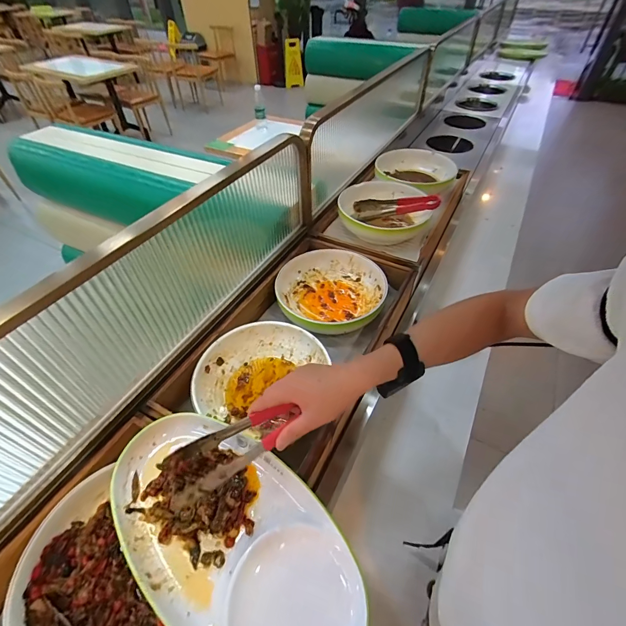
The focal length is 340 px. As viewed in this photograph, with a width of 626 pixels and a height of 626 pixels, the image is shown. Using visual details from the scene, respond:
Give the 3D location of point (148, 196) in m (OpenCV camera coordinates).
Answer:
(-0.490, -0.346, 1.001)

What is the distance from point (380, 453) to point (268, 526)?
36.7cm

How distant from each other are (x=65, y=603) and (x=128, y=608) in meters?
0.076

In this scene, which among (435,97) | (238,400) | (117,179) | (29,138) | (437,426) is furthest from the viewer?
(435,97)

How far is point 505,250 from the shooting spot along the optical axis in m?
1.222

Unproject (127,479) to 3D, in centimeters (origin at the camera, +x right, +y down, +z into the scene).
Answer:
(-25.2, 22.6, 45.7)

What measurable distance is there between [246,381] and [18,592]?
390mm

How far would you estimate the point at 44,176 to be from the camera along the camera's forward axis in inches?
44.56

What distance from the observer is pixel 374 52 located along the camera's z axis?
2280mm

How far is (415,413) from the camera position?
0.782 metres

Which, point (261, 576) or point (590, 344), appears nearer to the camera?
point (590, 344)

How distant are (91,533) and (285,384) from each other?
1.094 feet

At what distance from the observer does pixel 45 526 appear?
451mm

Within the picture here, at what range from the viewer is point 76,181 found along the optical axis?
3.590 feet

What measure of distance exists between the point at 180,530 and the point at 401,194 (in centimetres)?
91.7

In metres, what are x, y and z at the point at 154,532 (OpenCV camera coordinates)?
(-0.199, 0.275, 0.422)

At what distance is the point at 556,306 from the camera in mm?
346

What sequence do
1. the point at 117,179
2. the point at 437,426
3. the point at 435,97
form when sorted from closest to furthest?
the point at 437,426 → the point at 117,179 → the point at 435,97

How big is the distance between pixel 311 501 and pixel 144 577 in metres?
0.205

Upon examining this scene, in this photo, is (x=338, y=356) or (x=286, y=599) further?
(x=338, y=356)

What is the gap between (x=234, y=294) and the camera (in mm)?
723

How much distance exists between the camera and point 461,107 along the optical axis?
1.884m
